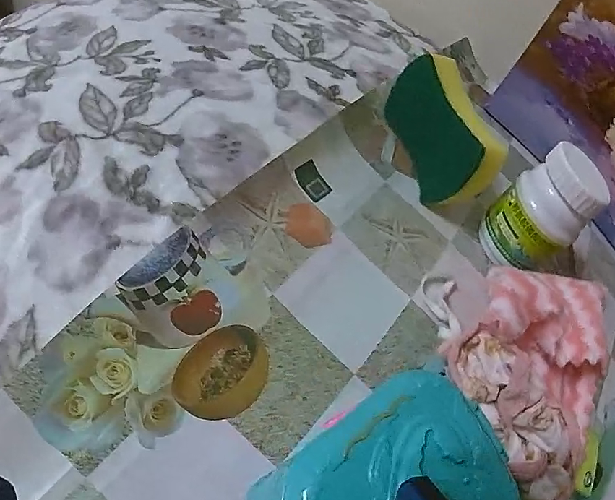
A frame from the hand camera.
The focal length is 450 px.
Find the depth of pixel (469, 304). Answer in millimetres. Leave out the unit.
295

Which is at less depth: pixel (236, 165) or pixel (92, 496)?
pixel (92, 496)

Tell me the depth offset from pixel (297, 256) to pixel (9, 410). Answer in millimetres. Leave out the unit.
-101

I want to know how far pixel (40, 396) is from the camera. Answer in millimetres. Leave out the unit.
169

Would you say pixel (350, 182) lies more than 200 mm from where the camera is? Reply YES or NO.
YES

